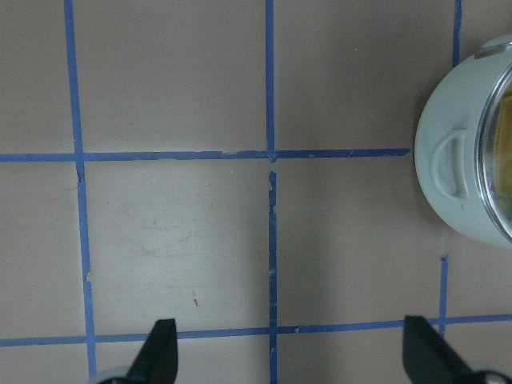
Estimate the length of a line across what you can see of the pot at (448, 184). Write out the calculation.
True size ≈ 19.9 cm
Opposite edges: (463, 62), (463, 234)
Size in pixels = 234 - 62 = 172 px
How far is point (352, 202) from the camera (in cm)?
48.8
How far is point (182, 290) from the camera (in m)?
0.484
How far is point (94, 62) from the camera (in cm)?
44.3
